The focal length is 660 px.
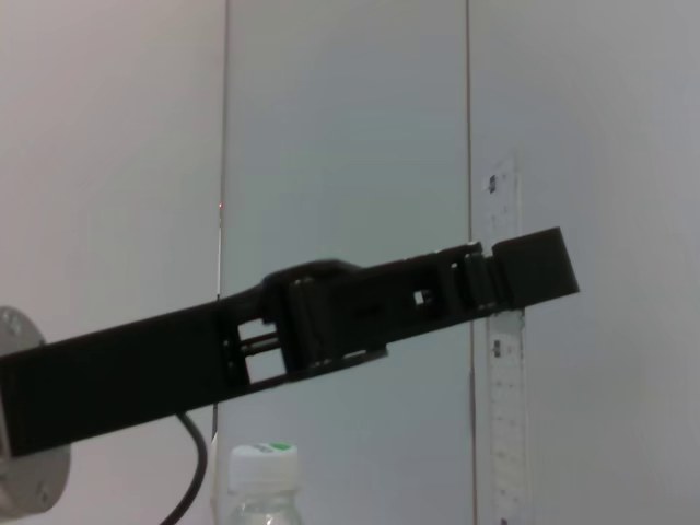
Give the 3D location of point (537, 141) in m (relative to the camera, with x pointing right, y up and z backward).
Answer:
(0.139, 0.095, -0.515)

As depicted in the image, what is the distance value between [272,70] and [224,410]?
418 mm

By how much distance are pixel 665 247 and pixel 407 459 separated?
0.285m

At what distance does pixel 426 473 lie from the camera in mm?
570

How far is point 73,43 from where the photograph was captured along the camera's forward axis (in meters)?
0.751

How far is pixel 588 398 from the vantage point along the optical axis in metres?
0.466

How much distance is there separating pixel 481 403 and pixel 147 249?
44.7cm

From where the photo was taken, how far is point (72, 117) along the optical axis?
2.434 ft

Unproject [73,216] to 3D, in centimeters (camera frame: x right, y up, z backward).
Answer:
(-31.1, 5.3, -73.3)

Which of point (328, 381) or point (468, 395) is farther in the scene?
point (328, 381)

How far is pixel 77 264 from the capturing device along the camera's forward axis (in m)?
0.732

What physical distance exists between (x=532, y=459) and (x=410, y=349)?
0.146m

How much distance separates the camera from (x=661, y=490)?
42.6 centimetres

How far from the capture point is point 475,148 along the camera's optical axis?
0.560 m

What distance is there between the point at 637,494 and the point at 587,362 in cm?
9.0

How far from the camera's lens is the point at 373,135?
656 mm

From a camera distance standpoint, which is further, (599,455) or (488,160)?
(488,160)

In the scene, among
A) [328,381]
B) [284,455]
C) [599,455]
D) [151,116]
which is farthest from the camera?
[151,116]

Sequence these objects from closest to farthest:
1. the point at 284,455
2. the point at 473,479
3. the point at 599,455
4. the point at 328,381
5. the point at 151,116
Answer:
the point at 284,455 → the point at 599,455 → the point at 473,479 → the point at 328,381 → the point at 151,116

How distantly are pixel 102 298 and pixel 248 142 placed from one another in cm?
25.3

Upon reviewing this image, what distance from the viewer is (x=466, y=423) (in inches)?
21.35

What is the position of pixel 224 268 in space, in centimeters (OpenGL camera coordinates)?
(-16.9, -0.6, -84.3)
